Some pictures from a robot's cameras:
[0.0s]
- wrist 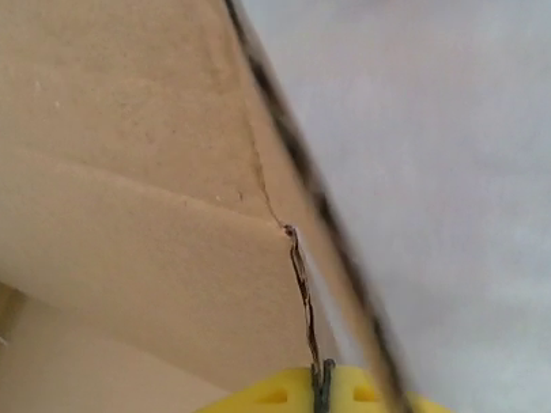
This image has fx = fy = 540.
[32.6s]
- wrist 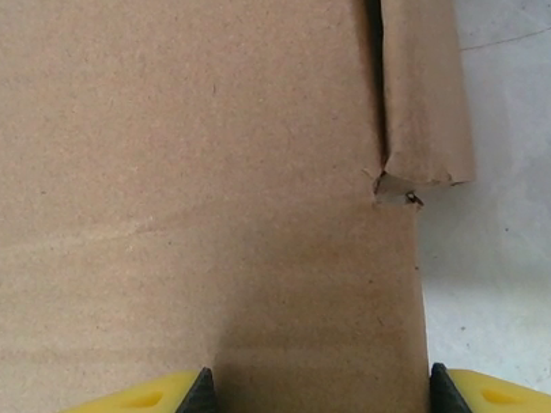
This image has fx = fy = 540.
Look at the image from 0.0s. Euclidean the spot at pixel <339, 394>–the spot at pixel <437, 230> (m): 0.272
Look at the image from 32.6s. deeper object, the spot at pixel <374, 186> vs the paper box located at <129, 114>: paper box located at <129, 114>
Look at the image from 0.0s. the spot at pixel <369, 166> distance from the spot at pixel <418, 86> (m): 0.073
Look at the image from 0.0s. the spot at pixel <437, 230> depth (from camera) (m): 0.333
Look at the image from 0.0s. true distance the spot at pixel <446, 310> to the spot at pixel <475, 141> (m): 0.116
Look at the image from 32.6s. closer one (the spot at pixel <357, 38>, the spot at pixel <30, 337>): spot at pixel <357, 38>
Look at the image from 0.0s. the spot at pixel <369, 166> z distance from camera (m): 0.371
